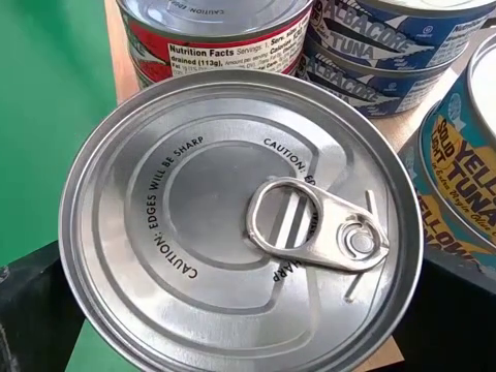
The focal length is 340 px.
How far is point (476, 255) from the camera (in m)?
0.117
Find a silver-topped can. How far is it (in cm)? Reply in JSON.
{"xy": [239, 217], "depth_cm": 9.0}
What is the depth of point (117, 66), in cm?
20.0
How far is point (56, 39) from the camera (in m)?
0.439
